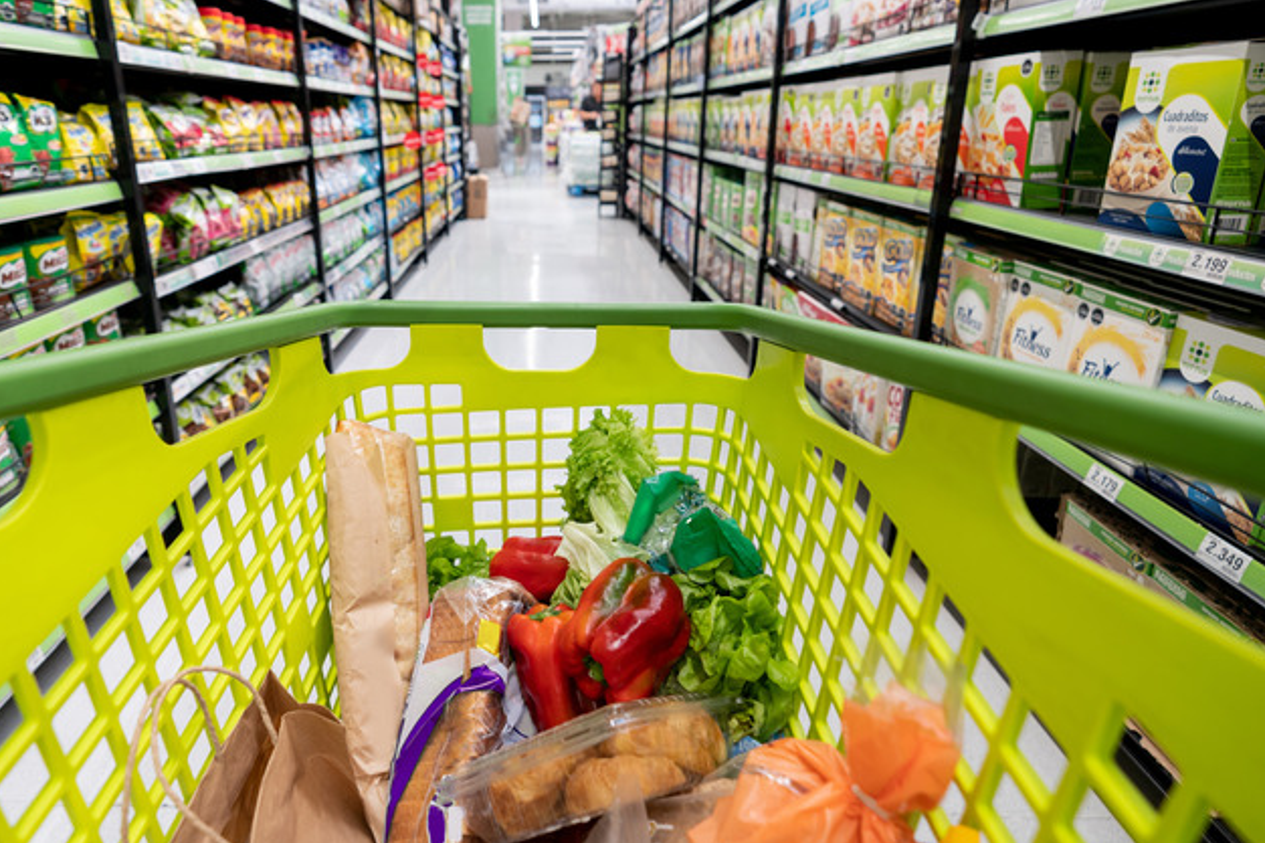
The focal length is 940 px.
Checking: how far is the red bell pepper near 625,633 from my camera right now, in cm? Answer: 76.3cm.
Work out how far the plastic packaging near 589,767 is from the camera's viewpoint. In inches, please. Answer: 27.3in.
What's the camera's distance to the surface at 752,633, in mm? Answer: 768mm.
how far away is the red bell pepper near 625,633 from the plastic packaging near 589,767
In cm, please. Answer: 11.3cm.
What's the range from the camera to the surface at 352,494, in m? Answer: 0.819m.
